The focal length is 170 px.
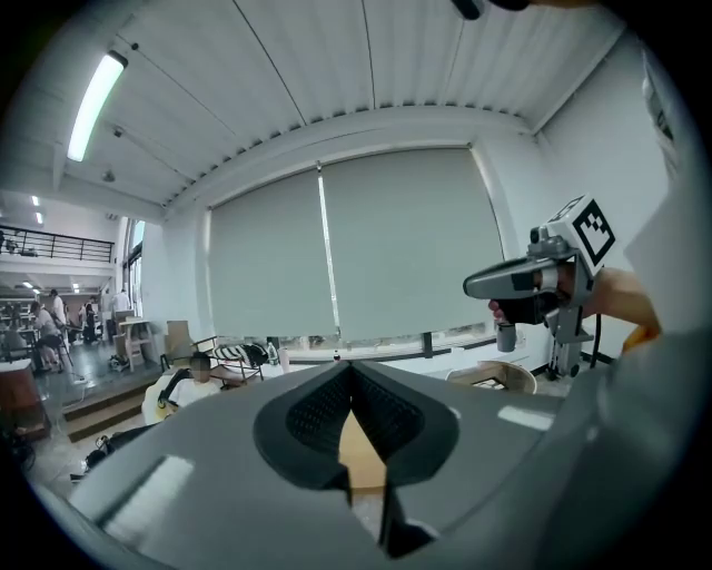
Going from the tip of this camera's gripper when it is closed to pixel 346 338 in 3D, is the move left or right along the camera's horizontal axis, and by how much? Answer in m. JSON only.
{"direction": "left", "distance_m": 0.075}

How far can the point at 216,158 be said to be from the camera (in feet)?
4.724

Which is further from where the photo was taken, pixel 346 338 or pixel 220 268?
pixel 220 268

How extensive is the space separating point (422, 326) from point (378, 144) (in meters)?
1.902

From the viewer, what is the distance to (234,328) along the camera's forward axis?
1.794m

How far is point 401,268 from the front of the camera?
152.3 centimetres

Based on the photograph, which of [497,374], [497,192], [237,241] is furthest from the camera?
[237,241]

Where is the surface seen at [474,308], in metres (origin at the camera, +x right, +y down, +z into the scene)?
(1.171, 0.259, 1.412)

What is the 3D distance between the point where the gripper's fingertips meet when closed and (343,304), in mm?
1499

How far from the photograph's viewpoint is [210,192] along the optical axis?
68.06 inches

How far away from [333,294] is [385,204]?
102.8cm

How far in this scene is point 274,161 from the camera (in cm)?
157.8

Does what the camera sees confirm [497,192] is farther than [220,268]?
No

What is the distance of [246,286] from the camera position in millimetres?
1771

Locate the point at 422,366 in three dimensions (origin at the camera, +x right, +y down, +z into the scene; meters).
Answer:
(0.622, 0.767, 1.365)

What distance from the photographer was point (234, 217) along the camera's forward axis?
183.4 centimetres

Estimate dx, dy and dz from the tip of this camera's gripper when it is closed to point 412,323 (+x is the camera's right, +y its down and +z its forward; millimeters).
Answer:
(541, 332, 1388)

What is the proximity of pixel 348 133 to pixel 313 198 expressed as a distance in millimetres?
800

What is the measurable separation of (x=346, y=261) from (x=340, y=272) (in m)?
0.120

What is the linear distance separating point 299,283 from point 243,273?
77.8cm

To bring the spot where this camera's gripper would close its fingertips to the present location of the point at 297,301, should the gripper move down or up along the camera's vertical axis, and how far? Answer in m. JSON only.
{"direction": "down", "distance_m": 0.141}

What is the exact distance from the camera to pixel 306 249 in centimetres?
166.3

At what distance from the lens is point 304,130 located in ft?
4.600

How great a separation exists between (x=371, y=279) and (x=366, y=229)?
1.600 feet

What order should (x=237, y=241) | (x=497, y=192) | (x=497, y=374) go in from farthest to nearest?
(x=237, y=241)
(x=497, y=192)
(x=497, y=374)

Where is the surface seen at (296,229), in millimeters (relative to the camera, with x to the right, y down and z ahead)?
(-603, -555, 1686)
